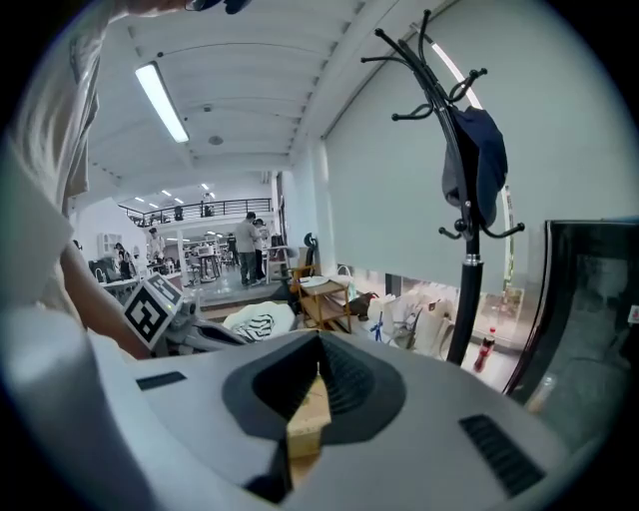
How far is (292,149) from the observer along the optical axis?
2450 millimetres

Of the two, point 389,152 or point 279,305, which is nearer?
point 389,152

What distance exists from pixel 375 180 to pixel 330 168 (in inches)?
36.20

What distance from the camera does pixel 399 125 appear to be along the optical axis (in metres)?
0.804

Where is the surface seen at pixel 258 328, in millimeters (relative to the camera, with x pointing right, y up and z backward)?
(-645, -711, -1324)

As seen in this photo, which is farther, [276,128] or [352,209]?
[276,128]

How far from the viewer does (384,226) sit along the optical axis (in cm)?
114.8

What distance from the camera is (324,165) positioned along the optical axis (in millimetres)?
1903

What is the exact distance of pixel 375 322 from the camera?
1.059 m

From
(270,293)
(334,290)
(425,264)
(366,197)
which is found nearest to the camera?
(425,264)

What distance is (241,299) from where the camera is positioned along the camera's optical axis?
7.830 feet

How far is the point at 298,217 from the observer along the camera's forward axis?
2.760 metres

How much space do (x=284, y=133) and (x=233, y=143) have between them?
0.889m

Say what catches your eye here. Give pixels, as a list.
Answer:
- tan block (311, 418)

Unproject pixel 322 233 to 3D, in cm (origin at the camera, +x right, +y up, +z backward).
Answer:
(-1.3, 30.5, -194.7)

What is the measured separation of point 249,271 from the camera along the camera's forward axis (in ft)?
9.517

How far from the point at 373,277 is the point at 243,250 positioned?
2445mm

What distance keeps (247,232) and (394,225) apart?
2690 millimetres
